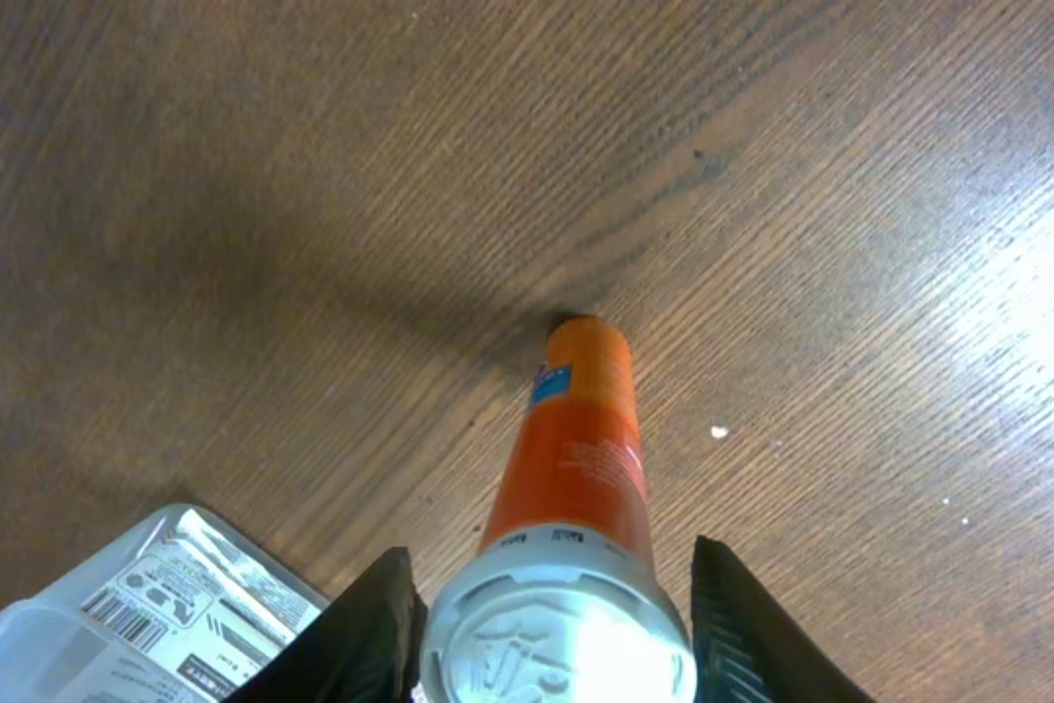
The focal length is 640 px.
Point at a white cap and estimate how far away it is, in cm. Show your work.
Location: (557, 627)
Opposite edges: (430, 614), (676, 614)
Size in pixels = 676 − 430 = 246 px
True size ≈ 2.9 cm
Distance from the camera = focal length × true size / size in pixels = 640 × 2.9 / 246 = 7.5 cm
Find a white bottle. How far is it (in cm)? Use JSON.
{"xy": [170, 616], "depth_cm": 19.3}
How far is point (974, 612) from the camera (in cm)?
21.6
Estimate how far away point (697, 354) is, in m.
0.20
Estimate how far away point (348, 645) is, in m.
0.07
